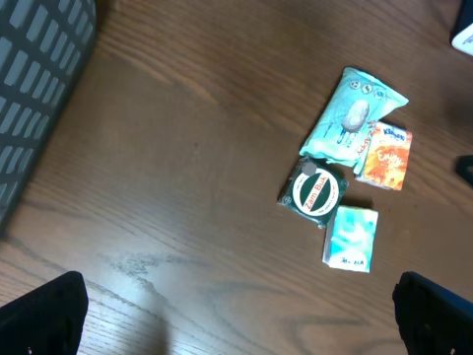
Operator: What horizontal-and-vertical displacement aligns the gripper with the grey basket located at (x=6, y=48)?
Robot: 156 millimetres left and 57 millimetres up
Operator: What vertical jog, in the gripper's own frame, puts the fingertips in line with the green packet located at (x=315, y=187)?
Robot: 104 millimetres down
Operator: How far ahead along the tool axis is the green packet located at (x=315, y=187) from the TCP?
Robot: 264 millimetres
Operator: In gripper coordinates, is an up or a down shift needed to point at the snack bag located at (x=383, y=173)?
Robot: down
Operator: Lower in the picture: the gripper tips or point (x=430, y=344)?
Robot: point (x=430, y=344)
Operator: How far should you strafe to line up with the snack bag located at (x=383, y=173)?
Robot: 174 millimetres right
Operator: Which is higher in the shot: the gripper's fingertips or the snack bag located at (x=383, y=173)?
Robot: the snack bag located at (x=383, y=173)
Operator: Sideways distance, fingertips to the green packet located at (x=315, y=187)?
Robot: 91 millimetres right
